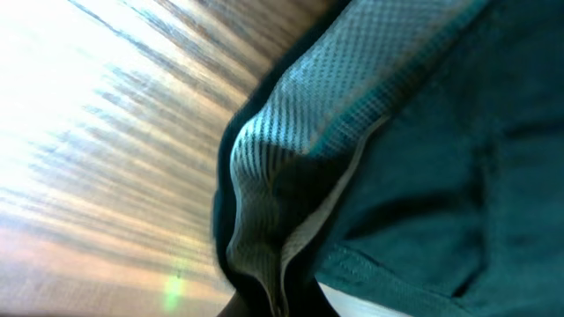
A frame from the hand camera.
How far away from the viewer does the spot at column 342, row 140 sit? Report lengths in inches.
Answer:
The spot at column 342, row 140 sits about 3.4in away.
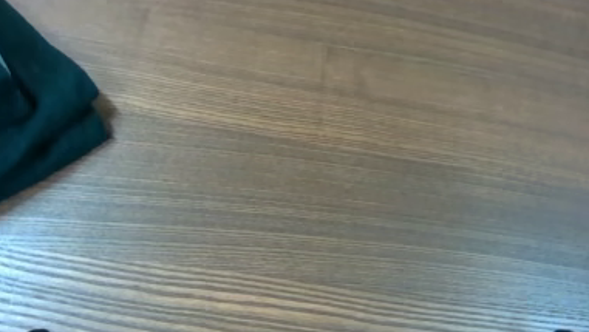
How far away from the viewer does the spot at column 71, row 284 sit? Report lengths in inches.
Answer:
The spot at column 71, row 284 sits about 14.0in away.
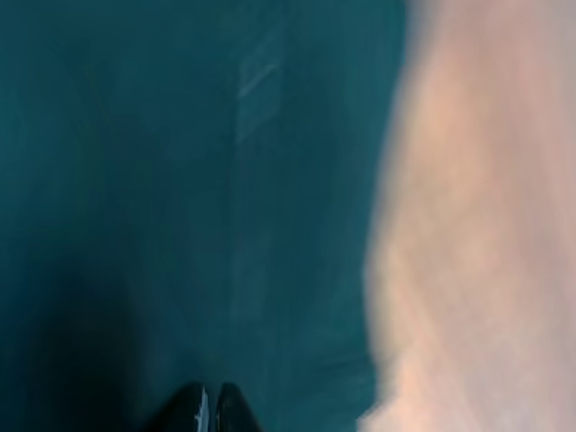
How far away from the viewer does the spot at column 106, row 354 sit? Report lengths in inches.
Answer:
The spot at column 106, row 354 sits about 7.3in away.
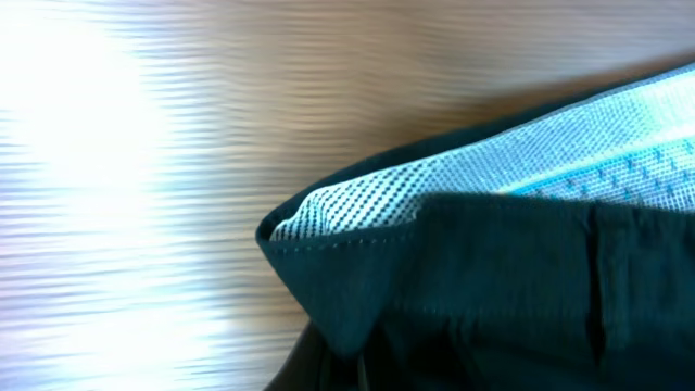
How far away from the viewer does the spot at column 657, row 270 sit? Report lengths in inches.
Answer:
The spot at column 657, row 270 sits about 5.0in away.
